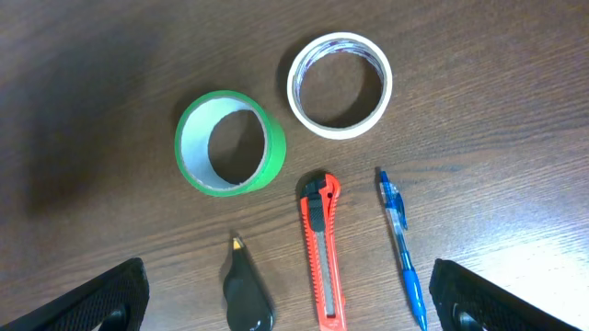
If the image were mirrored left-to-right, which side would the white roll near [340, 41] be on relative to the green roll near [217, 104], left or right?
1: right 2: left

2

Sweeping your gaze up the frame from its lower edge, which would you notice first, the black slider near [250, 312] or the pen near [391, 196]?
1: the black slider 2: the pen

1

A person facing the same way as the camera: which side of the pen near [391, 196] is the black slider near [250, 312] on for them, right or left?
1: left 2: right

1

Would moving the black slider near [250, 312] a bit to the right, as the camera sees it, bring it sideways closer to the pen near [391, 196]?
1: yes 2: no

1

